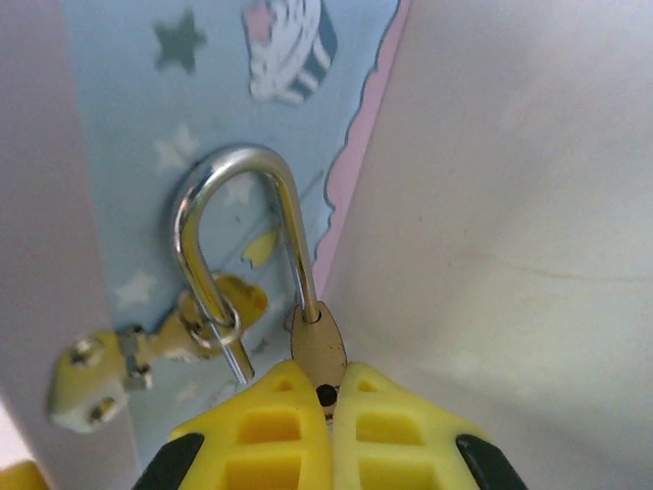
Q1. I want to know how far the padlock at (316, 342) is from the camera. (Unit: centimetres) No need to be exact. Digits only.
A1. 10

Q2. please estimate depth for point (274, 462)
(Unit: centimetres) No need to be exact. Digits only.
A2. 6

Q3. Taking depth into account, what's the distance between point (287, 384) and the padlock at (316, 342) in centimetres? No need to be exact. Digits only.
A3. 2

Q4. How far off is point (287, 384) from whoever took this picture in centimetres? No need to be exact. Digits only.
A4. 8

